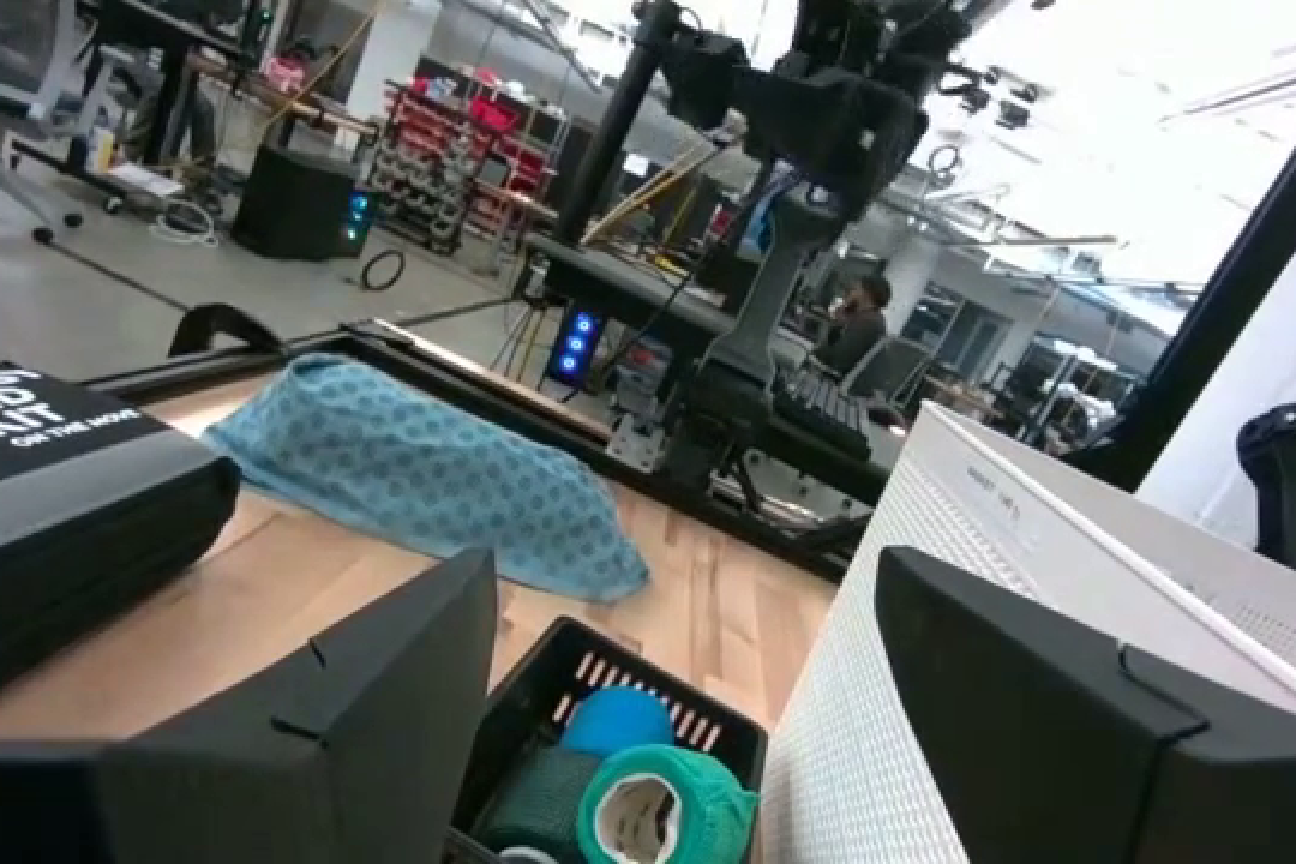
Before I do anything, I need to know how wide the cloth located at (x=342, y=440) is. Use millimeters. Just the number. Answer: 94
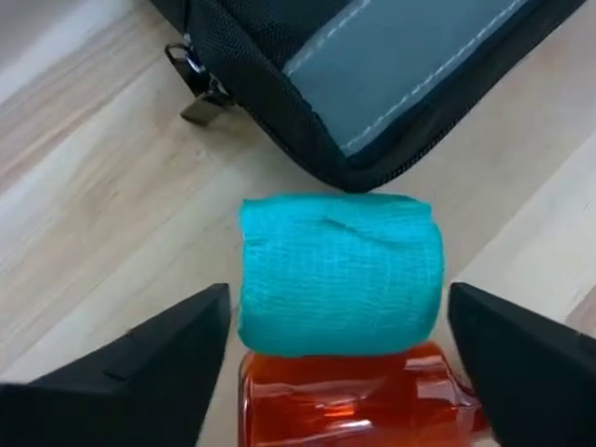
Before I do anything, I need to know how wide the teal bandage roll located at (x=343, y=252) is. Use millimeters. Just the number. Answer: 50
